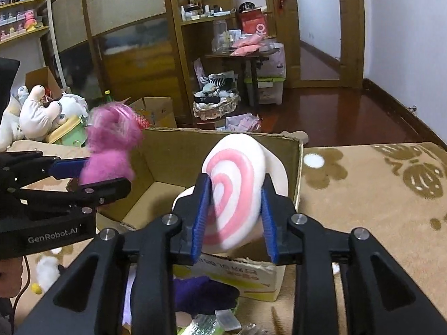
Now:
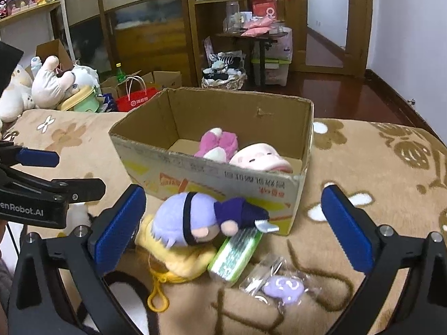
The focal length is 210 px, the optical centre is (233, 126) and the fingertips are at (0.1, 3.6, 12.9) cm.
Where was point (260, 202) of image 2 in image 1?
[230, 281]
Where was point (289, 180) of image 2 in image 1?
[261, 270]
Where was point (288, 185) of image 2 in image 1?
[261, 273]
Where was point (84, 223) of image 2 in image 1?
[52, 279]
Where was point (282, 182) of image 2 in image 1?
[252, 270]
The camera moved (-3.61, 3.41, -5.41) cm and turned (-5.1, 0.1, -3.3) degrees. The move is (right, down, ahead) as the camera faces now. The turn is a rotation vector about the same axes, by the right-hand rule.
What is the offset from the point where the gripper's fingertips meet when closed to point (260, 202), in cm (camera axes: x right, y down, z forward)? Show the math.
In image 1: (230, 281)
Lens distortion: too large to triangulate
Depth ~ 20.1 cm
Right of the camera ~ 2.7 cm
Down from the camera ~ 7.7 cm
From the fingertips = (right, down, depth) - fingertips = (2.7, 7.7, 20.1) - (0.1, 3.6, 12.9) = (2.6, 4.1, 7.2) cm
Would closing now pinch that exact spot? no
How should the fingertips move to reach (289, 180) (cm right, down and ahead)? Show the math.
In image 1: (261, 270)
Lens distortion: too large to triangulate
Depth ~ 17.0 cm
Right of the camera ~ 4.7 cm
Down from the camera ~ 4.7 cm
From the fingertips = (right, down, depth) - fingertips = (4.7, 4.7, 17.0) - (0.1, 3.6, 12.9) = (4.6, 1.1, 4.1) cm
Would closing now pinch that exact spot? no
